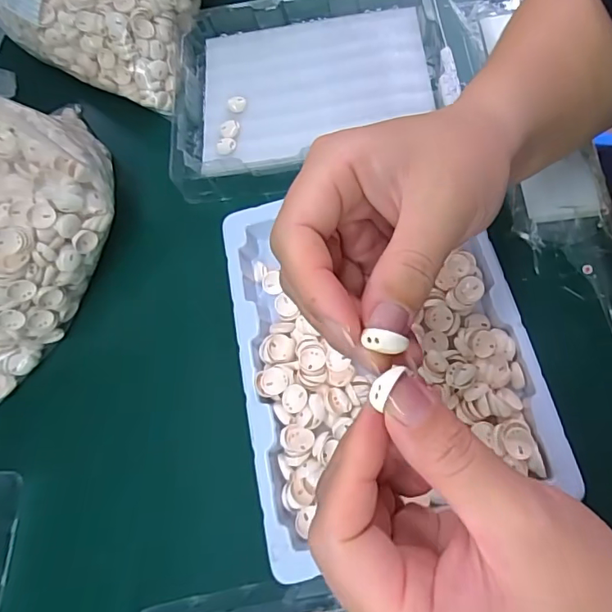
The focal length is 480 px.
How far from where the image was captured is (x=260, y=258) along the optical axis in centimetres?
34.6

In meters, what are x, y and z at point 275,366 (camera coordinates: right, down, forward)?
(-0.016, 0.034, 0.310)

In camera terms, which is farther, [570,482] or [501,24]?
[501,24]

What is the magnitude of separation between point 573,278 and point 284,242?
0.234 metres

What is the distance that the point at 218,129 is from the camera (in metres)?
0.381

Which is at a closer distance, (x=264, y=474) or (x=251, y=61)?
(x=264, y=474)

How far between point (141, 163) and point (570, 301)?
352 mm

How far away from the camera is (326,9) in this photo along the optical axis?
39.3 centimetres

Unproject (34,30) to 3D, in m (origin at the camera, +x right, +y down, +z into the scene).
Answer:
(-0.216, -0.224, 0.394)

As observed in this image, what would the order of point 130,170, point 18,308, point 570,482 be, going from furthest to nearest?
1. point 130,170
2. point 18,308
3. point 570,482

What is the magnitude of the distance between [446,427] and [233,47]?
382 mm

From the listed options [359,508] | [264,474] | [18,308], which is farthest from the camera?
[18,308]

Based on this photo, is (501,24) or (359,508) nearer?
(359,508)

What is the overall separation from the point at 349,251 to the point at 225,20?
32.1 centimetres

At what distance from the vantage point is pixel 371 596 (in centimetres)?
14.0

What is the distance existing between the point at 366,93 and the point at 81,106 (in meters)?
0.255

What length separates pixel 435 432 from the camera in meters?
0.149

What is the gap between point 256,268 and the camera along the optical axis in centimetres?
34.3

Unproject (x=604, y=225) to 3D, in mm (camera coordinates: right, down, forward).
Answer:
(207, -55, 305)

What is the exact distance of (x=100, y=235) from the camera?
1.155 ft

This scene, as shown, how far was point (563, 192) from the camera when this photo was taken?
0.312 m

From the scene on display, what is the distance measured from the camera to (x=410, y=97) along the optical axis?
13.88 inches

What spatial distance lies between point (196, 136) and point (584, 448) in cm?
35.7
